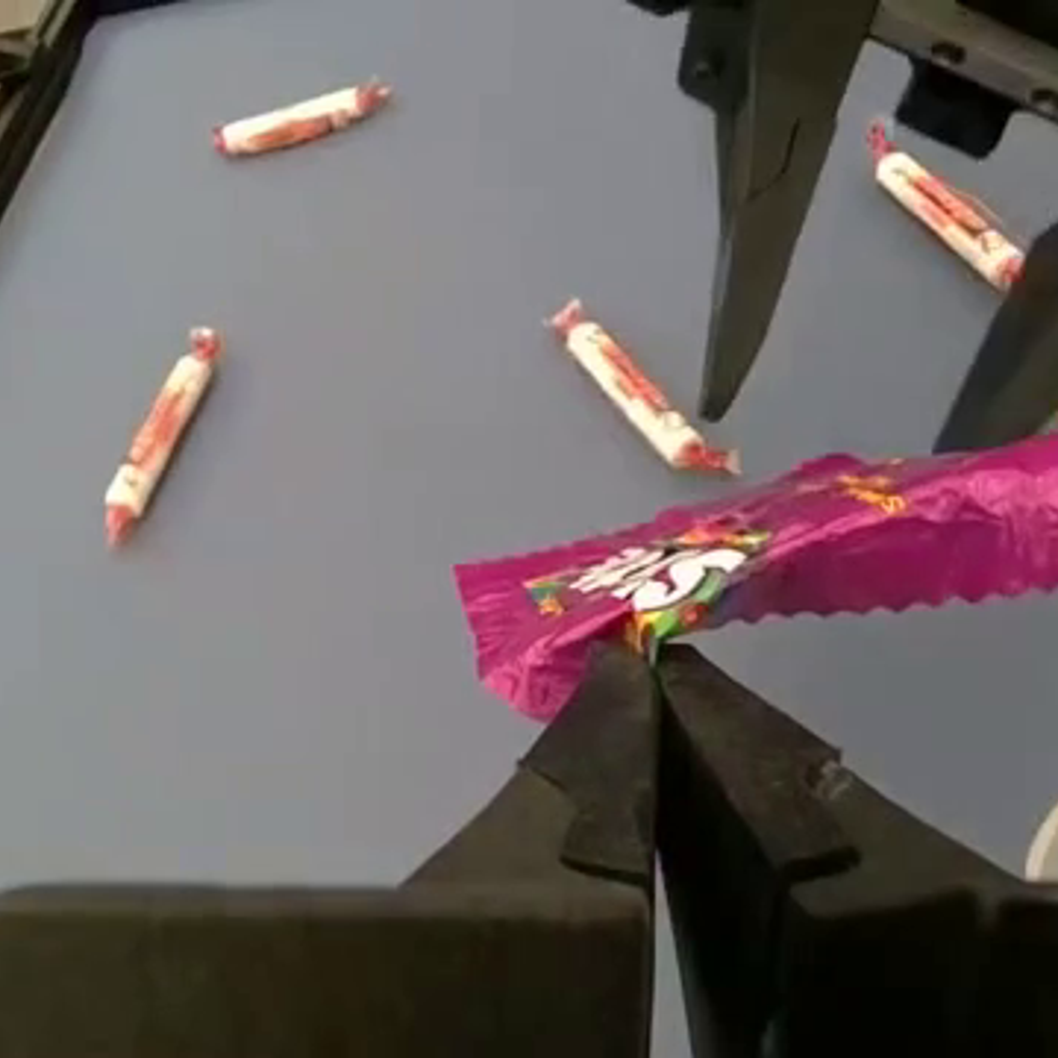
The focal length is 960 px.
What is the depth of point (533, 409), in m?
0.315
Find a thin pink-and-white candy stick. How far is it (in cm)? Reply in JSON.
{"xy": [342, 107], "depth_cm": 41.6}
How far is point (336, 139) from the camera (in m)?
0.417
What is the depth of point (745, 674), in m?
0.255
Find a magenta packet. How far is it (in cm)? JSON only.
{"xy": [891, 533], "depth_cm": 11.0}
